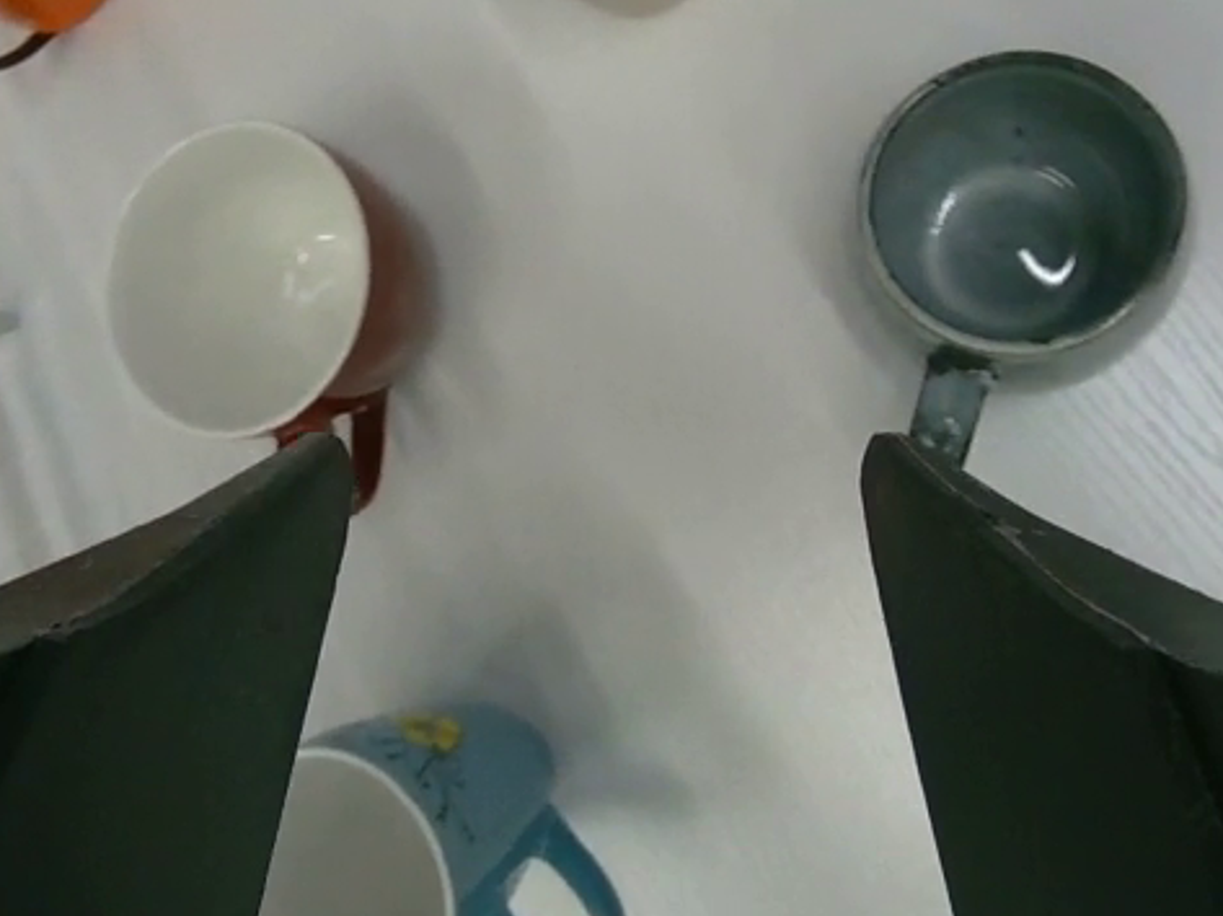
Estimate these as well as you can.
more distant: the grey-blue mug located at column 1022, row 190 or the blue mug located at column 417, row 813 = The grey-blue mug.
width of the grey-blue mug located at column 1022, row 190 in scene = 80 mm.
